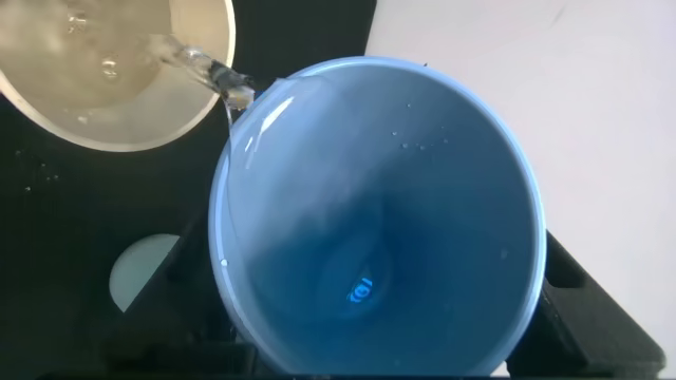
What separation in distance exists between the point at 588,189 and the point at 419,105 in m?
0.428

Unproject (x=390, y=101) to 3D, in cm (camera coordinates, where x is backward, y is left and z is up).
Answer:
(-9.2, -1.5, 2.5)

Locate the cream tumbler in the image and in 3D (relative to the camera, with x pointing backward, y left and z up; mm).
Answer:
(116,74), at (-161, 104, 57)

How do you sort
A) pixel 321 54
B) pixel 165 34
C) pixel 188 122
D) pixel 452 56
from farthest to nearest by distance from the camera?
1. pixel 452 56
2. pixel 321 54
3. pixel 165 34
4. pixel 188 122

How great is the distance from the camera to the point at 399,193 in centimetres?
11.8

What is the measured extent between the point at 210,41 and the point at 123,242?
0.596 ft

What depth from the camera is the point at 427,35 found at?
0.405m

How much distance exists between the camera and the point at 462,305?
93 mm

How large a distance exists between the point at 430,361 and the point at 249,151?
6.8 cm

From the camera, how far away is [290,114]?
87 millimetres

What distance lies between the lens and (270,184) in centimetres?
9.7

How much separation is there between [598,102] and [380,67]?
430 millimetres

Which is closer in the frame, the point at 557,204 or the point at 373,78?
the point at 373,78

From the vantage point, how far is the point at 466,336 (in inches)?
3.31

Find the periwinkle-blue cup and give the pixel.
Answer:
(380, 211)

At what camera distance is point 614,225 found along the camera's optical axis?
1.362 ft

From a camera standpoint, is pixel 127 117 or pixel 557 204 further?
pixel 557 204

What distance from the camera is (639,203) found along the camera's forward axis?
0.405 meters

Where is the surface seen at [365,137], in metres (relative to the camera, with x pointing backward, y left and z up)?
(-0.105, -0.009, 0.017)
